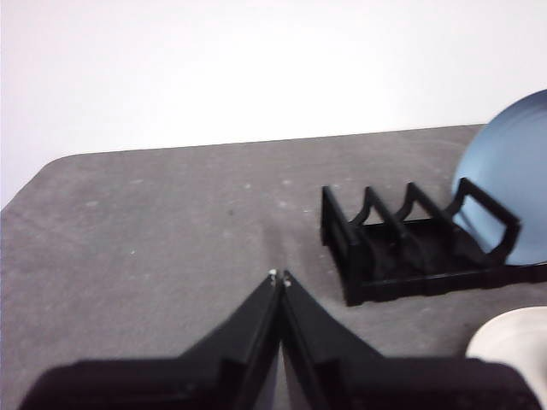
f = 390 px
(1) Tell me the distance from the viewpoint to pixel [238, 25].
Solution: 0.692 m.
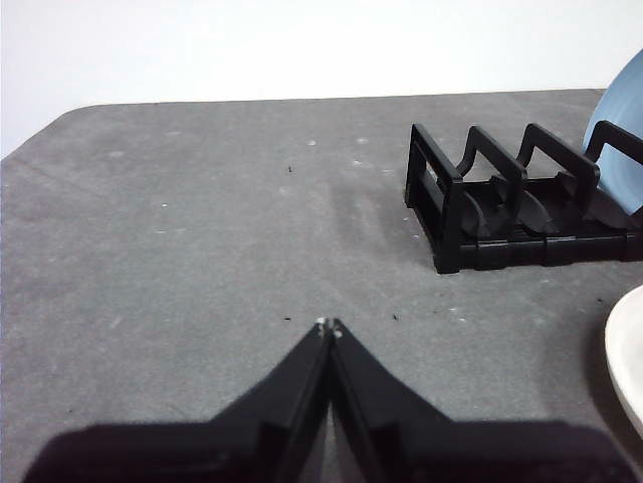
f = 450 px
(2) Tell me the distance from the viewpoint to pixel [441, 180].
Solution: 0.325 m.
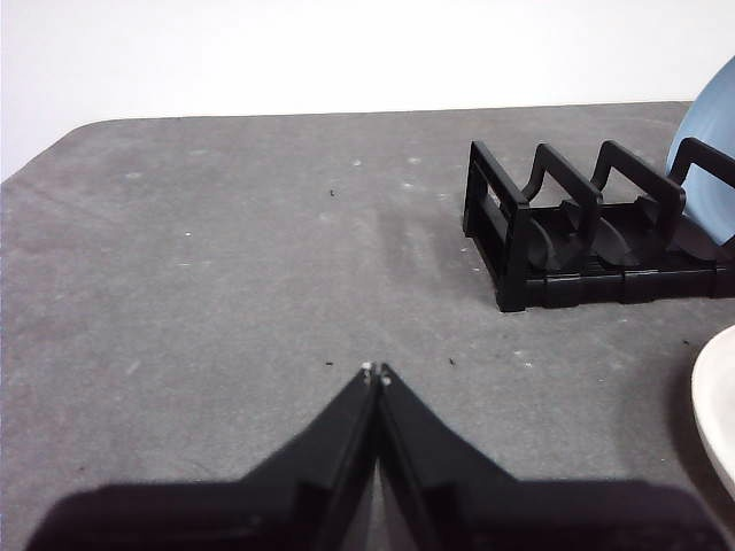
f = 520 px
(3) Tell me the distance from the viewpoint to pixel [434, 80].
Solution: 0.734 m.
